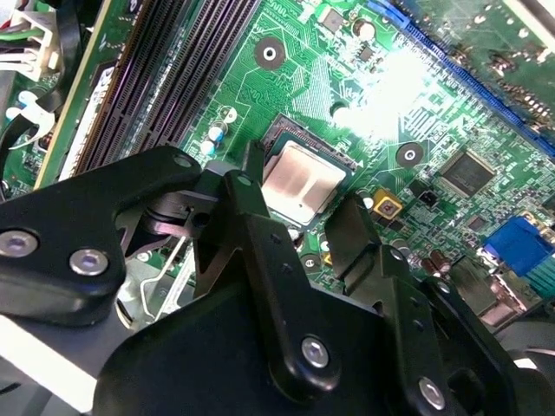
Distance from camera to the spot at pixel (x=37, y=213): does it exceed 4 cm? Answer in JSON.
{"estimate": true}

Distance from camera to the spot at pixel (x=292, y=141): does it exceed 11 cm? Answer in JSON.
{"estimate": true}

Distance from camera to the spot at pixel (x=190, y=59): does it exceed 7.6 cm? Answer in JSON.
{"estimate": true}

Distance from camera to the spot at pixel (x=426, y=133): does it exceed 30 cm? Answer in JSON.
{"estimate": false}

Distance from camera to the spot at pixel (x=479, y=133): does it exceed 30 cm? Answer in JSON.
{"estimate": false}

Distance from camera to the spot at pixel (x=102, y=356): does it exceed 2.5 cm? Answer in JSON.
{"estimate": true}

